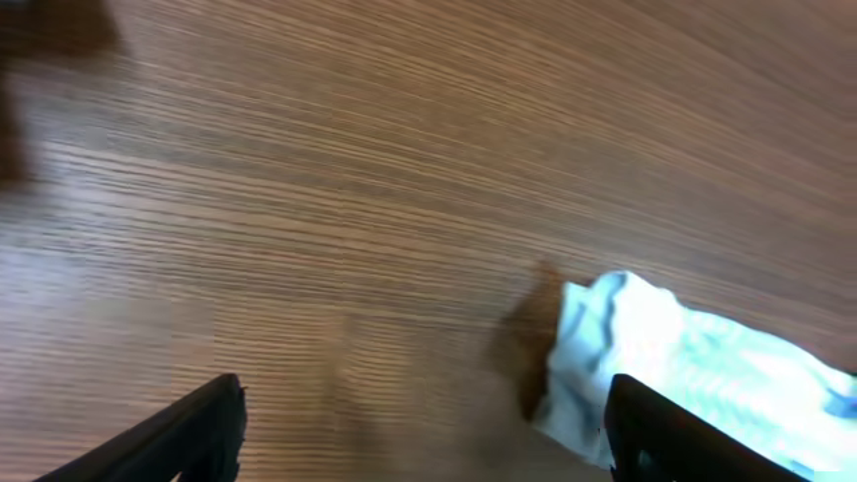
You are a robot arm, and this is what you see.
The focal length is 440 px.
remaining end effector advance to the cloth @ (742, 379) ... 4 in.
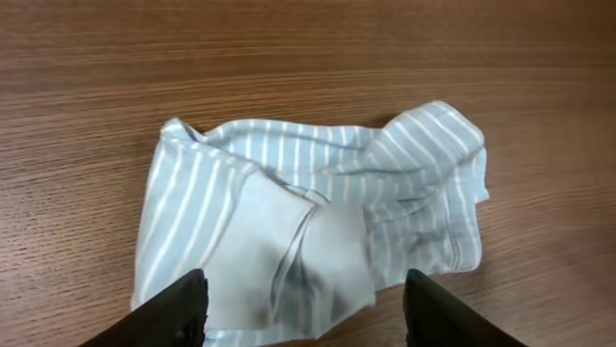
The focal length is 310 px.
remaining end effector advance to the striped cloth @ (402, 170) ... 4 in.
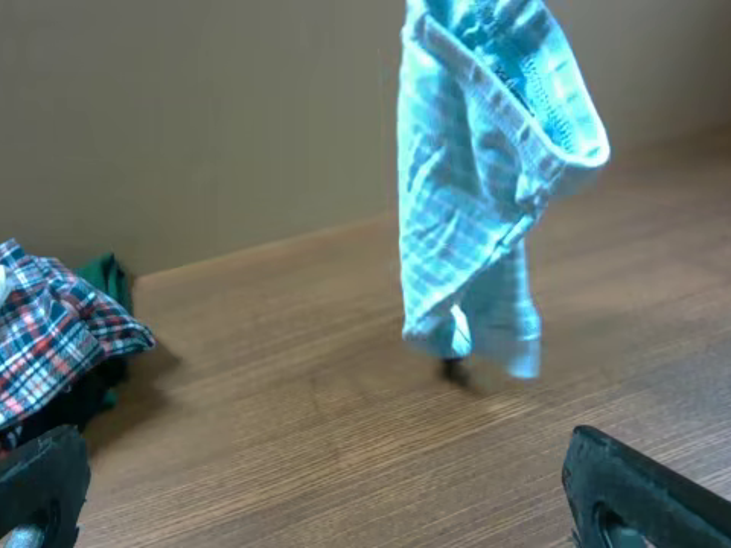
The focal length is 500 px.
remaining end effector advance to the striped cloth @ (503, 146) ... 6 in.
